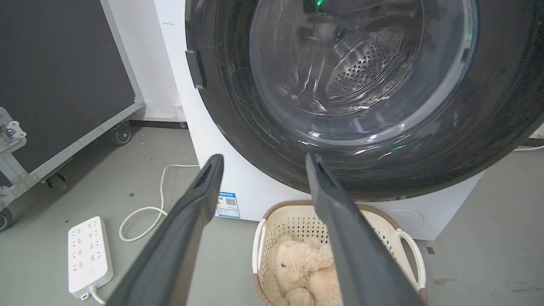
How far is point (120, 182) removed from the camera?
2.738 feet

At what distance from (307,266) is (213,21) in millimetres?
457

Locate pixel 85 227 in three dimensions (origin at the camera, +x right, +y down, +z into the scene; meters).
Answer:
(-0.583, 0.250, 0.630)

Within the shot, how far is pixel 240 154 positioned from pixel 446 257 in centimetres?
59.4

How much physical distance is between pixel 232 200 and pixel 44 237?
0.66 metres

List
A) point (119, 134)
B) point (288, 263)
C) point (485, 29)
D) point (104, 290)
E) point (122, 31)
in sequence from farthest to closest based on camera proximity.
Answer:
point (119, 134) → point (122, 31) → point (104, 290) → point (288, 263) → point (485, 29)

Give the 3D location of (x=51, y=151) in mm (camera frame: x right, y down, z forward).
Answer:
(-779, 12, 702)

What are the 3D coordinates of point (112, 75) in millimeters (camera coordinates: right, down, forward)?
(-712, -328, 914)

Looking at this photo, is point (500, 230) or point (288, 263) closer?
point (288, 263)

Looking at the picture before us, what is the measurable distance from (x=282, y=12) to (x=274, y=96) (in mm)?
138

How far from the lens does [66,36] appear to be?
70.8 centimetres

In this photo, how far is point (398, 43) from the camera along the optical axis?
32.6cm

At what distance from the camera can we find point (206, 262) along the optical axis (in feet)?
1.79

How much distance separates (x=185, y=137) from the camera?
1086 mm

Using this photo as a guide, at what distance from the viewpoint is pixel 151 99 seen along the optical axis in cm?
110.2

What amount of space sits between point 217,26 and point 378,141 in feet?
1.09

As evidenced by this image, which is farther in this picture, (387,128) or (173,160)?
(173,160)

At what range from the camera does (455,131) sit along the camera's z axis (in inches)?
12.33

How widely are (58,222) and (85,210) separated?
0.09m

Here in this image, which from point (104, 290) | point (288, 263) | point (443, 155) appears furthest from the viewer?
point (104, 290)

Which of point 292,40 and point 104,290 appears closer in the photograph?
point 292,40

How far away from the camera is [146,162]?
3.079 ft

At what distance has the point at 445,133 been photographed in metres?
0.32
